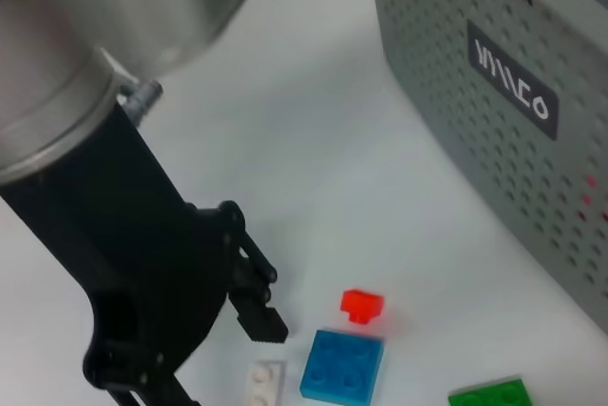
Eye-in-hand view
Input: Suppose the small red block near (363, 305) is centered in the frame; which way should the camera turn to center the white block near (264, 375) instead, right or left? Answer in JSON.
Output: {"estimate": "left"}
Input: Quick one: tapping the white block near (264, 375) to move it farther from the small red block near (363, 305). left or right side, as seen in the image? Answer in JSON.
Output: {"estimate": "right"}
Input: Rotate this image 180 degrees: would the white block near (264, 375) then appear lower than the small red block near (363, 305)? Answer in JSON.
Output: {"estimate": "no"}
